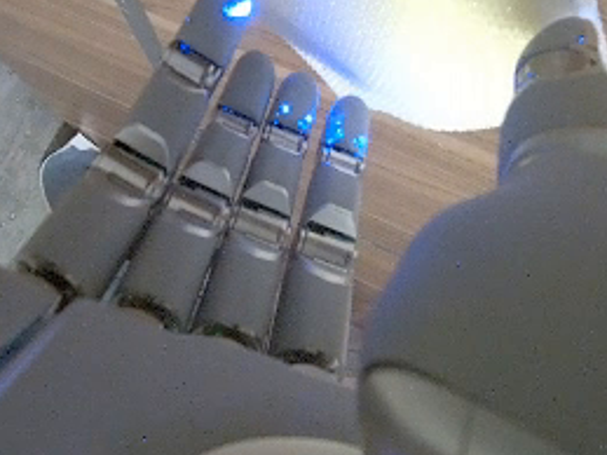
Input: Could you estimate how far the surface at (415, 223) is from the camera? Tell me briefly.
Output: 380mm or so.
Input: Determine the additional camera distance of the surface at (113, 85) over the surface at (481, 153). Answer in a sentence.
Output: Depth difference is 147mm.
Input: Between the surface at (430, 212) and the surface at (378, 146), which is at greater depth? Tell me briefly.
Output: The surface at (430, 212), by depth.
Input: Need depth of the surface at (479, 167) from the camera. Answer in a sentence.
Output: The surface at (479, 167) sits about 257mm away.
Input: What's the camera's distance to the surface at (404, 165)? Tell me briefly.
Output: 293mm, roughly.
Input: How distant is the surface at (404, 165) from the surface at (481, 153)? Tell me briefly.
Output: About 56mm apart.
